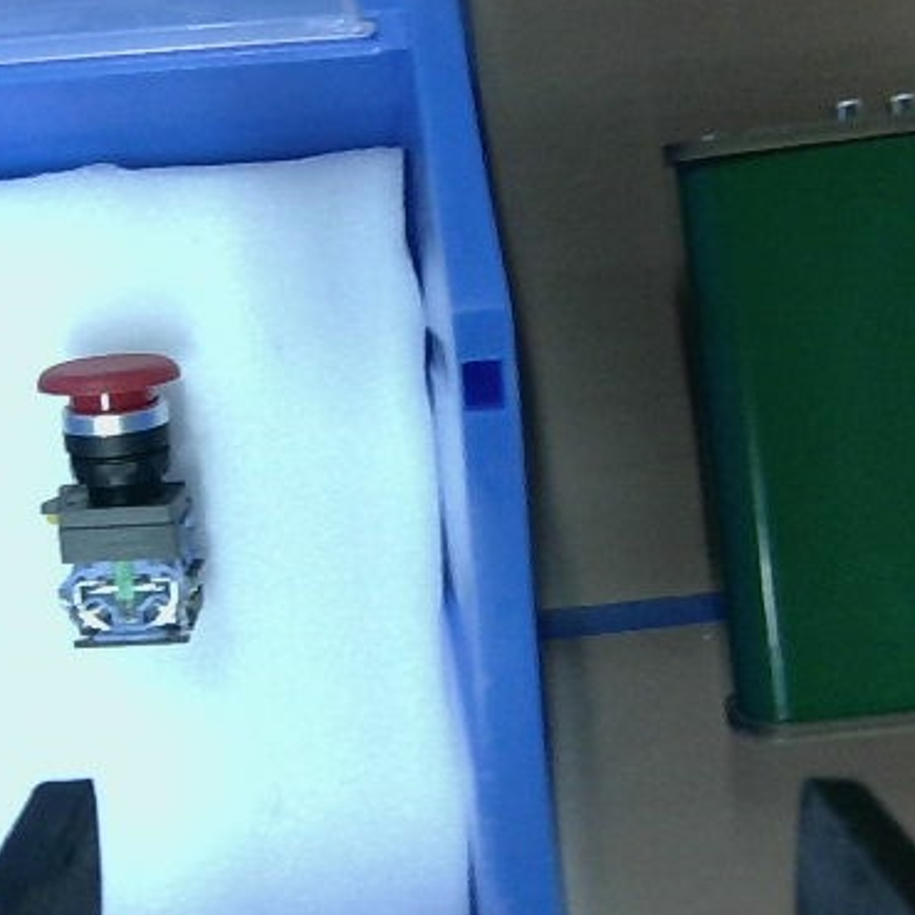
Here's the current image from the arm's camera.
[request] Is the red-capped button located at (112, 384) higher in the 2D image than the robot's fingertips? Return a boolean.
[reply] true
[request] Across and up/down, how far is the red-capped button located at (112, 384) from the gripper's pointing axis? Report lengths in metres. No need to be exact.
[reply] left 0.08 m / up 0.04 m
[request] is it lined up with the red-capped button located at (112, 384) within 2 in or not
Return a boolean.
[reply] false
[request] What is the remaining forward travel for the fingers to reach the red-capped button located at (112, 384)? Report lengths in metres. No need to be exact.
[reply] roughly 0.15 m
